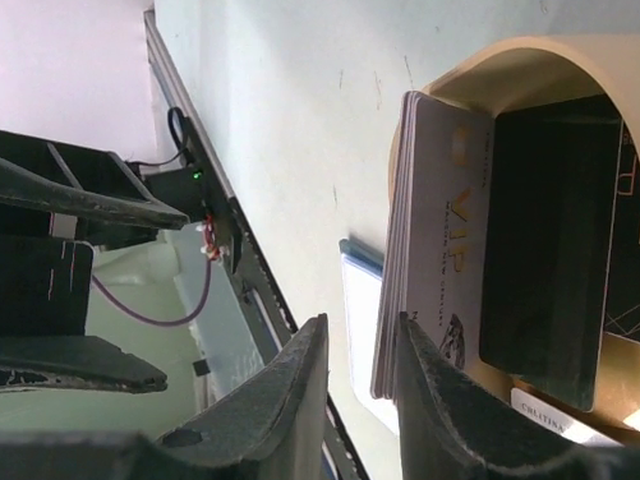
Point (289, 231) to point (56, 167), how far?
[A] 943 mm
[B] 237 mm
[C] 596 mm
[D] 376 mm
B
Point (165, 46) to point (586, 347), how far?
[A] 701 mm
[B] 1572 mm
[C] 468 mm
[D] 1050 mm
A
Point (175, 64) to point (437, 184), how far?
[A] 589 mm
[B] 337 mm
A
Which is nearest the camera out of point (56, 167) and point (289, 231)?
[A] point (289, 231)
[B] point (56, 167)
B
How far away does point (437, 184) sit from the point where this was shot?
[A] 159 mm
[B] 94 mm
A
